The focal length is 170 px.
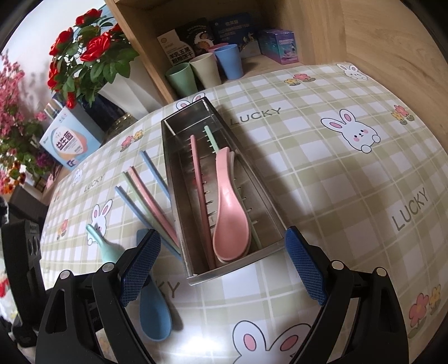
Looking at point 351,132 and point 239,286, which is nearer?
point 239,286

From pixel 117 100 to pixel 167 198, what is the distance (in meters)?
0.350

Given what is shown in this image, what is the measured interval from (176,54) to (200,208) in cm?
54.0

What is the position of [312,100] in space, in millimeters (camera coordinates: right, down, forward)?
(167, -158, 258)

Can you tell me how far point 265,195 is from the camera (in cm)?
14.8

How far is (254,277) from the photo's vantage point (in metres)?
0.148

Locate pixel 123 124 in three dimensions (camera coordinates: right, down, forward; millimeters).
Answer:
(-382, -242, 568)

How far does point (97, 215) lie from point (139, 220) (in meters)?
0.135

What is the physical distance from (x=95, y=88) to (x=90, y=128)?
0.282 m

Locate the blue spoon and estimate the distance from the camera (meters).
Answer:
[155, 316], 0.145 meters

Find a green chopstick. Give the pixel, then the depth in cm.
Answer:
(211, 139), 26.5 cm

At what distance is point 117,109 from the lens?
60.5cm

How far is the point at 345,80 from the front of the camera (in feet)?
0.884

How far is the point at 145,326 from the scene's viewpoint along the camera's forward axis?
0.456ft

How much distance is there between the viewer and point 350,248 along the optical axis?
0.126 meters

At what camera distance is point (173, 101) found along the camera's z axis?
39.9cm

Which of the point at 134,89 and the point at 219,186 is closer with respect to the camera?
the point at 219,186

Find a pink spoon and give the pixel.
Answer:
[229,212]

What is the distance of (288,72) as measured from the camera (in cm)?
34.2

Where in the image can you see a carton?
(70, 143)

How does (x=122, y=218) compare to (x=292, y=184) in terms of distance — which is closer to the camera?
(x=292, y=184)

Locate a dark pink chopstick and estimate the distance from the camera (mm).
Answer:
(200, 184), 227 mm

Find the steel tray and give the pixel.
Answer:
(179, 179)
